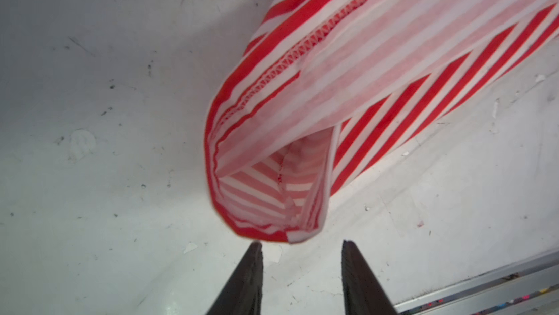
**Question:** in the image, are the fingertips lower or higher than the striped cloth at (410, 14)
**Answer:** lower

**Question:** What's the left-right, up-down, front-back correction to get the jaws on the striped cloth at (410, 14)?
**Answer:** right 1.7 inches; up 3.3 inches; forward 1.4 inches

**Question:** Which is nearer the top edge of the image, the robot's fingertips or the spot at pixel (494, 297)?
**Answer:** the robot's fingertips

